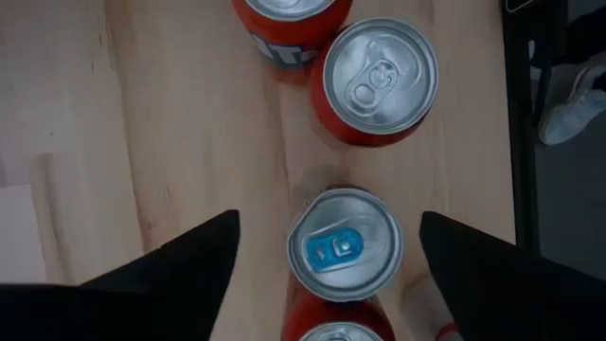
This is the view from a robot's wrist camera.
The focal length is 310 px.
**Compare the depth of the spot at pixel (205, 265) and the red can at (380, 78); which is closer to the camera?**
That's the spot at pixel (205, 265).

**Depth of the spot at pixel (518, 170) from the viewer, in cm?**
Close to 27.0 centimeters.

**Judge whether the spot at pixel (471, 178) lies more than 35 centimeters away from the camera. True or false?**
False.

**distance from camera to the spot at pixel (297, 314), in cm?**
Estimated at 17.4 centimeters.

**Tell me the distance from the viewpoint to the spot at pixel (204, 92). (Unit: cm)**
Approximately 26.5 centimeters.

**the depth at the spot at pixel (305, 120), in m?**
Approximately 0.266 meters.

